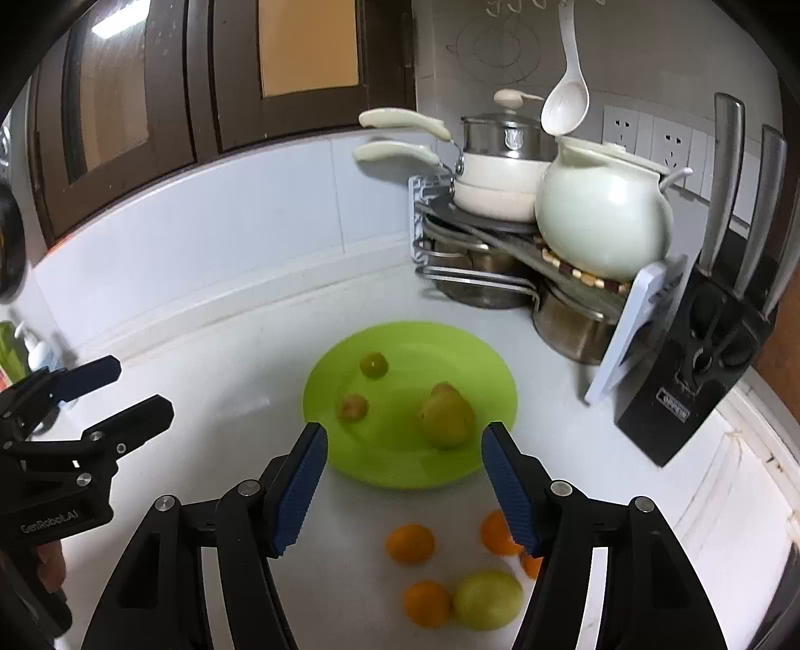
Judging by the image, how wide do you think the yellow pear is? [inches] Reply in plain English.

The yellow pear: about 2.1 inches.

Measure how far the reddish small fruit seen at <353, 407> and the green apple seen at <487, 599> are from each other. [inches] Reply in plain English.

It comes to 8.0 inches.

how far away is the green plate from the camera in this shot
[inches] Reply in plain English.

13.9 inches or so.

